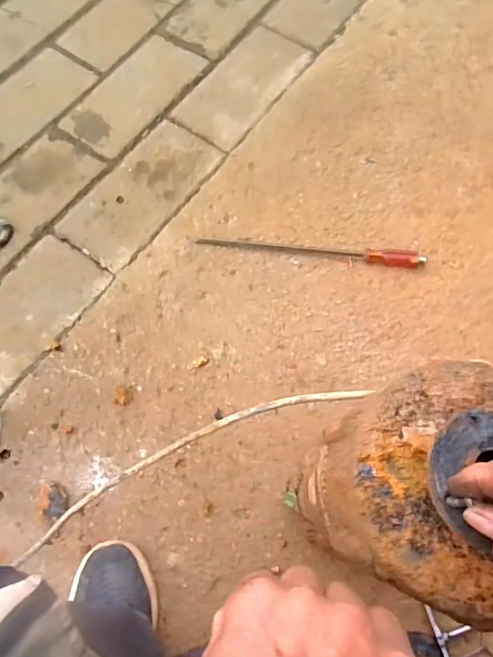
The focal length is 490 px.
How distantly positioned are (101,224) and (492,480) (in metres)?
0.705

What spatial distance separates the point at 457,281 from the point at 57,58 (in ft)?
2.667

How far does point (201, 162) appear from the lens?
2.759 ft

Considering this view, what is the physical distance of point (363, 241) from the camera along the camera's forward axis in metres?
0.796

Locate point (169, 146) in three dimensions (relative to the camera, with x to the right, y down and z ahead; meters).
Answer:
(-0.136, -0.320, 0.857)

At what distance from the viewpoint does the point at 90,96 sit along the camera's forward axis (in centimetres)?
88.8

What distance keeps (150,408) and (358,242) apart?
0.421 meters

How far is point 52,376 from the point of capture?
2.301ft

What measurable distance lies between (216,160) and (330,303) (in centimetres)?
32.5

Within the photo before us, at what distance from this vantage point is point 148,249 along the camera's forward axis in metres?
0.777

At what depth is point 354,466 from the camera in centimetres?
30.2

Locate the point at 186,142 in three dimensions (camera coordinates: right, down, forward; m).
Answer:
(-0.106, -0.330, 0.862)

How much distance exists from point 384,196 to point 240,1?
537mm

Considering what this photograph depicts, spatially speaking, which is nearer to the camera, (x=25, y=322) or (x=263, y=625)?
(x=263, y=625)

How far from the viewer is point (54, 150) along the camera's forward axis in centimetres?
83.8

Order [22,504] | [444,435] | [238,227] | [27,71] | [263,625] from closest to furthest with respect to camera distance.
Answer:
1. [263,625]
2. [444,435]
3. [22,504]
4. [238,227]
5. [27,71]

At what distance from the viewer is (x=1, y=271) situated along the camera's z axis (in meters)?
0.752

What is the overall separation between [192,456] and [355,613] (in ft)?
1.620

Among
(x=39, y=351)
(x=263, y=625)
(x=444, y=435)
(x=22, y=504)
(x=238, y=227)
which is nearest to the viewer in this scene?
(x=263, y=625)

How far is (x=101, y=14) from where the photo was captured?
3.101ft

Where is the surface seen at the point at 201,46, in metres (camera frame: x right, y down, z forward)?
(-0.087, -0.543, 0.937)

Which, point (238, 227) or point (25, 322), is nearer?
point (25, 322)

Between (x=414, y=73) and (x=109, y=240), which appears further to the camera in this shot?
(x=414, y=73)
